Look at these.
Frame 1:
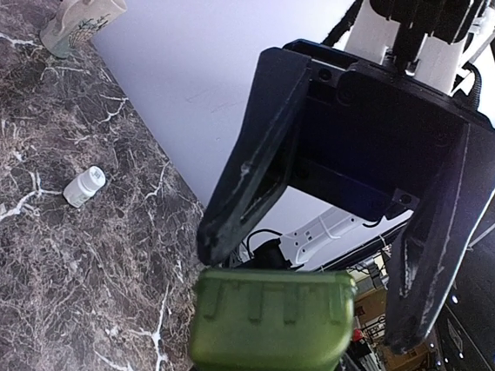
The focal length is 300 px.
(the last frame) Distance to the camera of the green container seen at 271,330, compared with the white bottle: closer.
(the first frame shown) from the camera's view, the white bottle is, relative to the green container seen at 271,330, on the left.
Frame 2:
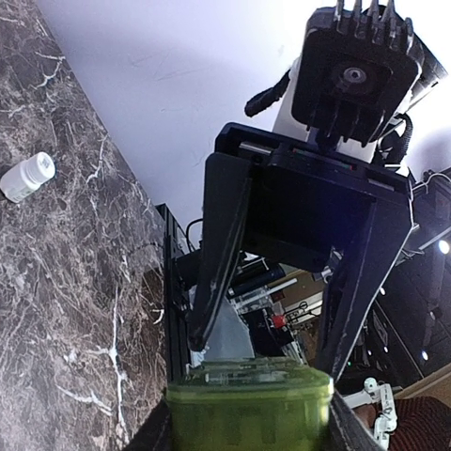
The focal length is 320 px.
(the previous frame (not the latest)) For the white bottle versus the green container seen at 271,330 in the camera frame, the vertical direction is up.
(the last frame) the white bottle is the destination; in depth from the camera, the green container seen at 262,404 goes farther
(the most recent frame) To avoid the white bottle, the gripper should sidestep right.
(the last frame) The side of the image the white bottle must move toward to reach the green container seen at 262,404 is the right.
